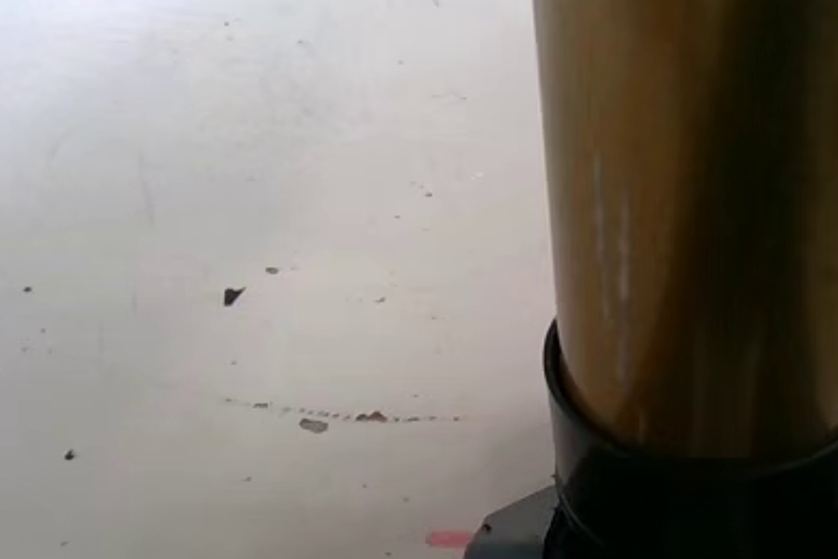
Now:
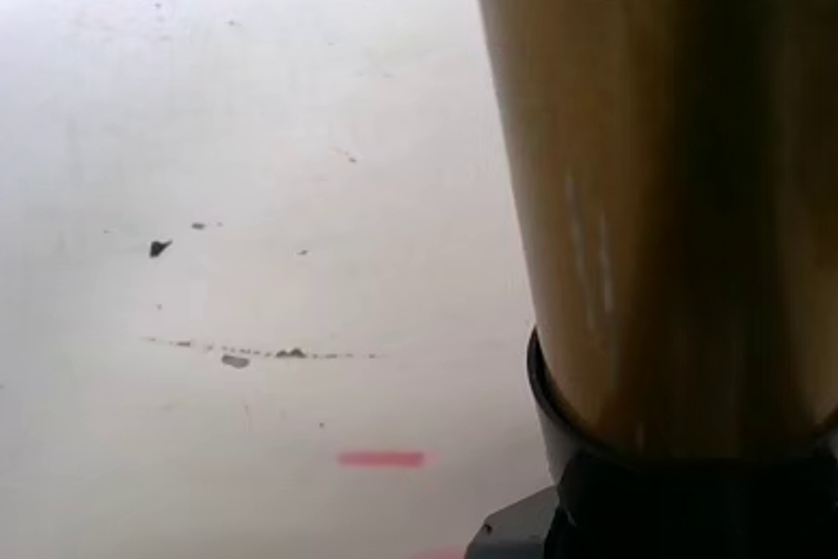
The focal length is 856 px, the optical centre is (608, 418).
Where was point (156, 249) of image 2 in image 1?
[230, 297]
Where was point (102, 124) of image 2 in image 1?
[173, 156]
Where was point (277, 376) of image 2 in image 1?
[356, 441]
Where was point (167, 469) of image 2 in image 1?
[244, 549]
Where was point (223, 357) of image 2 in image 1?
[301, 420]
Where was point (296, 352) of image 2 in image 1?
[377, 415]
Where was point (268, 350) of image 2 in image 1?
[348, 413]
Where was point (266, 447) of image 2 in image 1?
[346, 525]
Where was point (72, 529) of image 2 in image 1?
out of view
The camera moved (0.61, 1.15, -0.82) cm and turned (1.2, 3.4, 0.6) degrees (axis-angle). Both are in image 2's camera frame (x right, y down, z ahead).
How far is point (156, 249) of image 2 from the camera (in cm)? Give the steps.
In image 1: (230, 297)
Lens distortion: small
Without the rotation = (230, 297) rotated by (-1.2, -3.4, -0.6) degrees = (168, 316)
Shift in y = 316 - 249 = 67 px
Pixels from centre = 316 - 418 = -102 px
Depth = (focal length × move down - pixels from centre × move ahead) / shift = (856 × 1.15 - (-102) × (-0.82)) / 67 = (984.4 - 83.64) / 67 = 900.76 / 67 = 13.4 cm
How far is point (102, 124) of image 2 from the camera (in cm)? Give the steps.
In image 1: (173, 156)
Lens distortion: small
Without the rotation = (173, 156) rotated by (-1.2, -3.4, -0.6) degrees = (107, 172)
Shift in y = 172 - 124 = 48 px
Pixels from centre = 172 - 418 = -246 px
Depth = (focal length × move down - pixels from centre × move ahead) / shift = (856 × 1.15 - (-246) × (-0.82)) / 48 = (984.4 - 201.72) / 48 = 782.68 / 48 = 16.3 cm
